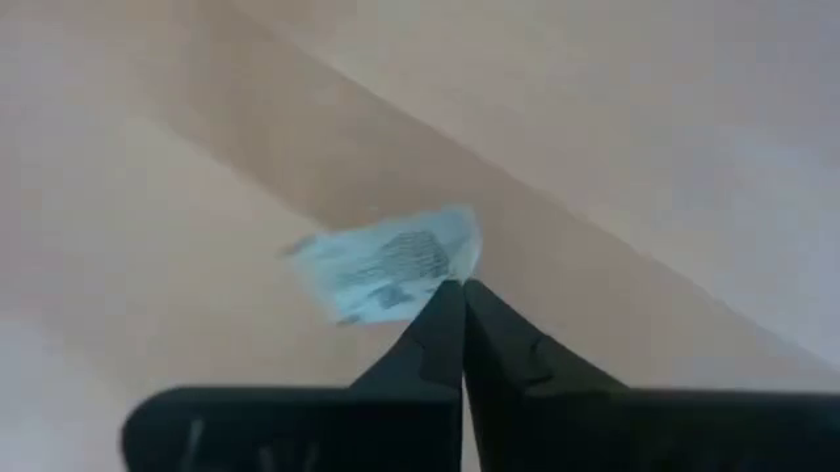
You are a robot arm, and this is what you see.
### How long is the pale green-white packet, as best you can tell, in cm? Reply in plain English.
Around 5.5 cm, longest side.

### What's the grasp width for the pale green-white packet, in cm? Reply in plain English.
I'd say 3.1 cm.

